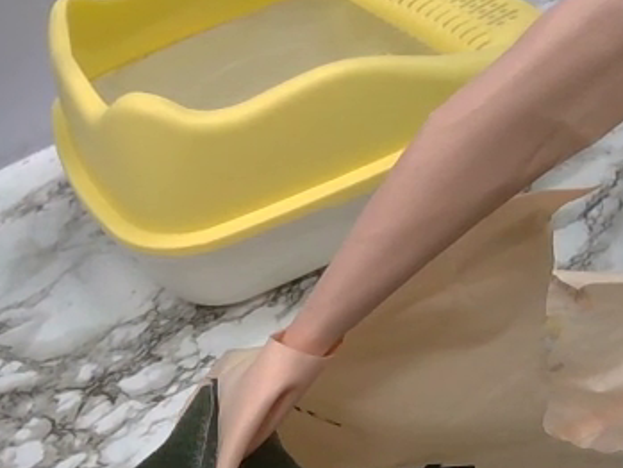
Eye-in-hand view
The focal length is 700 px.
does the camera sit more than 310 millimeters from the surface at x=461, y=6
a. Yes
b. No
a
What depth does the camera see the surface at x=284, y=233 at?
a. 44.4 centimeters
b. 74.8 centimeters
a
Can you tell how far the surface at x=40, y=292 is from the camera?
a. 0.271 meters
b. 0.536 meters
b
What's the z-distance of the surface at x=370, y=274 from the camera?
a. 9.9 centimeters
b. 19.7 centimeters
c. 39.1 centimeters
a
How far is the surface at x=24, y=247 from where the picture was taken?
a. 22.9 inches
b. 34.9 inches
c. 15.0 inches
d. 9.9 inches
a
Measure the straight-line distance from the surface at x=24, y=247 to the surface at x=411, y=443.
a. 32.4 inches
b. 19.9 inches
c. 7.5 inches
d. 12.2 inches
b
